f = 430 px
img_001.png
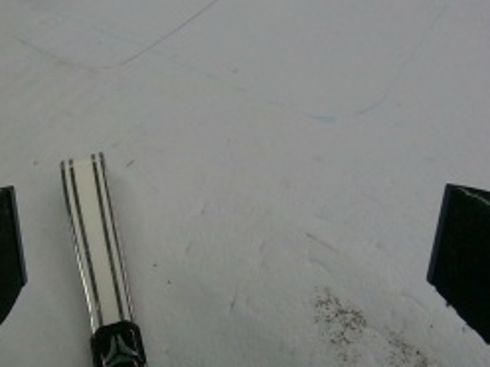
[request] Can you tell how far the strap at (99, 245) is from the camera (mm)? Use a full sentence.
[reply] The camera depth at the strap at (99, 245) is 152 mm.
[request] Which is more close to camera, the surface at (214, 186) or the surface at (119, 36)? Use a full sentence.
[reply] In this photo, of the surface at (214, 186) and the surface at (119, 36), the one closer to the camera is the surface at (214, 186).
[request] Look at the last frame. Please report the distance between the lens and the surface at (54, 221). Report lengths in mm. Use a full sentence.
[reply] The surface at (54, 221) lies at roughly 166 mm from the camera.
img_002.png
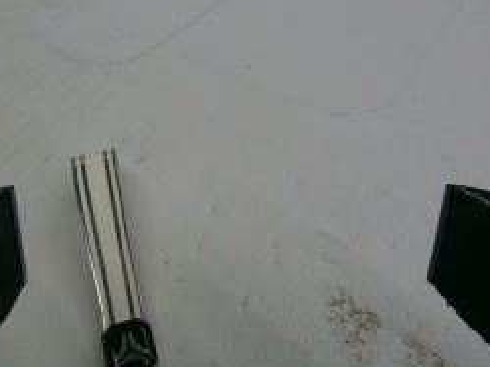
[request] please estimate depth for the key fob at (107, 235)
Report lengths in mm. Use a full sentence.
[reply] From where the picture was taken, the key fob at (107, 235) is about 151 mm away.
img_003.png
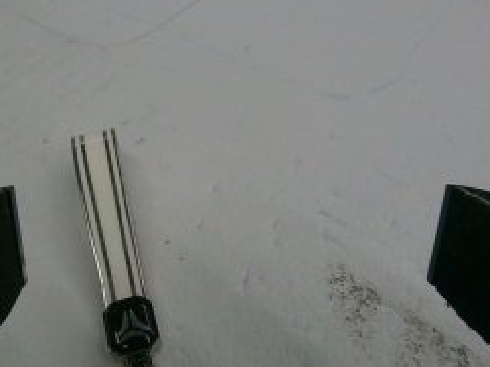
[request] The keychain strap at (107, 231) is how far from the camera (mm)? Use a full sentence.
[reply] The camera sees the keychain strap at (107, 231) at a depth of 147 mm.
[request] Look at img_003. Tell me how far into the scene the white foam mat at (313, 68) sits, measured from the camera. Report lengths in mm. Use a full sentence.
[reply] The white foam mat at (313, 68) sits 229 mm from the camera.
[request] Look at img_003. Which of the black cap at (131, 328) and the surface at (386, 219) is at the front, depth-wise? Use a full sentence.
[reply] Of the black cap at (131, 328) and the surface at (386, 219), the shallower in depth is the black cap at (131, 328).
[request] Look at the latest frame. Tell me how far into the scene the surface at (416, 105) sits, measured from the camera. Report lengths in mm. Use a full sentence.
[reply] The surface at (416, 105) lies at roughly 216 mm from the camera.
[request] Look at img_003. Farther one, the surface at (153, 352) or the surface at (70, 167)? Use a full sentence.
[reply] Of the surface at (153, 352) and the surface at (70, 167), the more distant from the viewpoint is the surface at (70, 167).
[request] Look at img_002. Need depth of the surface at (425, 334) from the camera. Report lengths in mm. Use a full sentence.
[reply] From where the picture was taken, the surface at (425, 334) is about 149 mm away.
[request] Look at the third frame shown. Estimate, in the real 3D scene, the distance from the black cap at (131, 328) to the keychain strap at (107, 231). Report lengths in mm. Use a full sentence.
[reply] The vector from the black cap at (131, 328) to the keychain strap at (107, 231) has a length of 37 mm.
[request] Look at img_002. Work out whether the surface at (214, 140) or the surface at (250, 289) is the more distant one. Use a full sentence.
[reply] Between the surface at (214, 140) and the surface at (250, 289), the one lying at greater depth is the surface at (214, 140).
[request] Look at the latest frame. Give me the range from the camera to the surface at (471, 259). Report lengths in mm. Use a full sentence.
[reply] The surface at (471, 259) sits 90 mm from the camera.
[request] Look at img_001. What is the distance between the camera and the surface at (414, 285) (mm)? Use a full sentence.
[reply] The range from the camera to the surface at (414, 285) is 163 mm.
